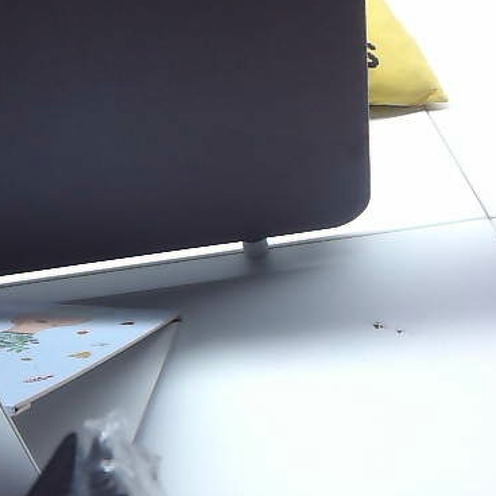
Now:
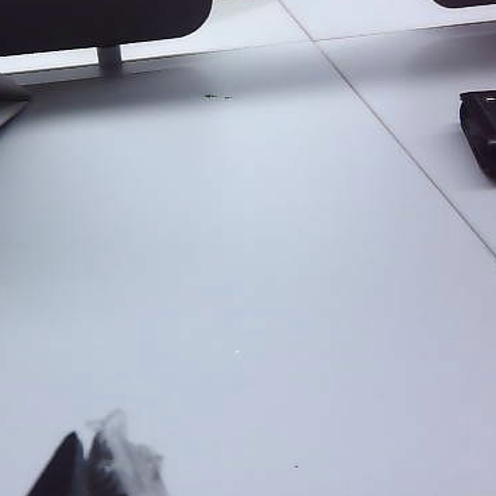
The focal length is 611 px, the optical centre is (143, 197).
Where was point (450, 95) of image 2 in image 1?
out of view
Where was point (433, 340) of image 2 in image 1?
out of view
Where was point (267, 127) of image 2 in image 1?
[452, 395]
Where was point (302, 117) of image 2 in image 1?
[493, 380]
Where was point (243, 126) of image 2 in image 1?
[423, 390]
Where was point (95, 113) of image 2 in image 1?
[251, 349]
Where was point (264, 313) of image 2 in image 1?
out of view
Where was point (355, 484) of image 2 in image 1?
out of view
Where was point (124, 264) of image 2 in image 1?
out of view
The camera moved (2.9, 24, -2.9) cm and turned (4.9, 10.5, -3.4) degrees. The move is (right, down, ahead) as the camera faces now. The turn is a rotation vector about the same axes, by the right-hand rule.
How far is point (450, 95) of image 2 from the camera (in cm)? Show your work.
Match in image 1: out of view, so can't triangulate
Depth: about 49.4 cm
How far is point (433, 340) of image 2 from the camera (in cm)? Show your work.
Match in image 1: out of view, so can't triangulate
Depth: about 28.4 cm
